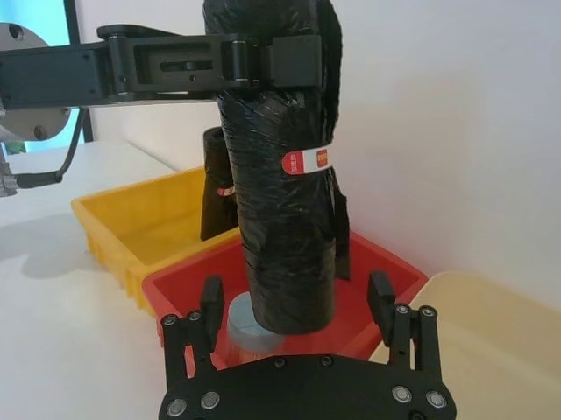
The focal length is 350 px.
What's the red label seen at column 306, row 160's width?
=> 0.4 inches.
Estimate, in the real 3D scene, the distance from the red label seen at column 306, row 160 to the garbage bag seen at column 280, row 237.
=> 1.5 inches.
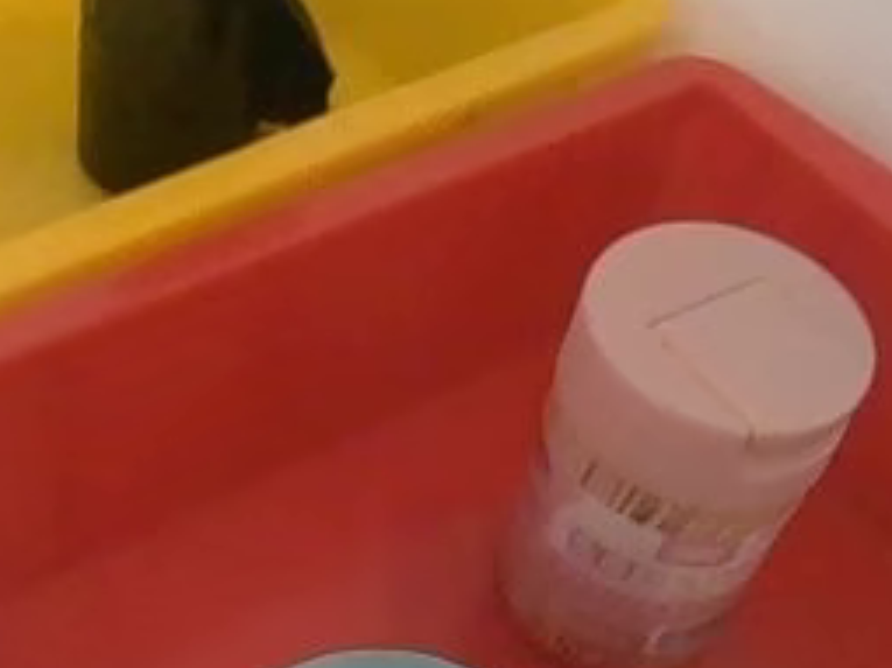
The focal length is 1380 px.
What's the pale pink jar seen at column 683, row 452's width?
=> 1.8 inches.
